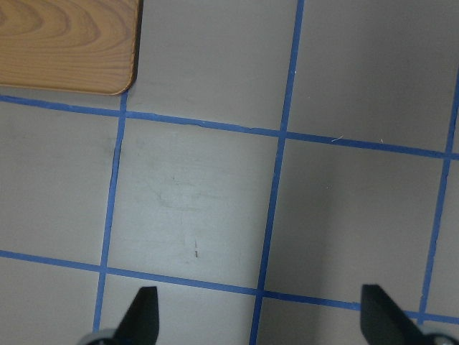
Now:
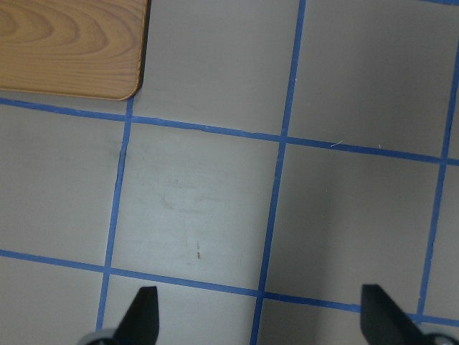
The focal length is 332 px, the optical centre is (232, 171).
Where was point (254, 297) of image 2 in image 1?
[254, 296]
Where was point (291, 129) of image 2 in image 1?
[291, 124]
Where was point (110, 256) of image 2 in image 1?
[106, 256]
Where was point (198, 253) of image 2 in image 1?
[196, 252]
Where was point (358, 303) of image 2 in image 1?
[358, 302]
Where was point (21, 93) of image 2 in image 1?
[10, 88]
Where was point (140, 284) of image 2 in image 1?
[139, 283]
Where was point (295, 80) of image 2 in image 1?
[294, 72]
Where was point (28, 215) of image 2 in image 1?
[21, 214]
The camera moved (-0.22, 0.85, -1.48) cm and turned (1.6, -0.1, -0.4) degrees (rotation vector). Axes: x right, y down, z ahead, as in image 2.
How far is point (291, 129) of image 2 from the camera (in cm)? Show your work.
Same point in image 1: (291, 124)
Lens distortion: small
Corrected for the turn = (291, 124) rotated by (-1.6, 0.1, 0.4) degrees = (292, 134)
Parallax in y = 134 - 129 = 5 px, too small to triangulate
Depth by eye ~ 50.6 cm
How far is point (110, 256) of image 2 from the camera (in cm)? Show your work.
Same point in image 1: (106, 256)
Lens distortion: small
Corrected for the turn = (106, 256) rotated by (-1.6, 0.1, 0.4) degrees = (105, 265)
Parallax in y = 265 - 256 = 9 px, too small to triangulate
Depth by eye ~ 51.9 cm
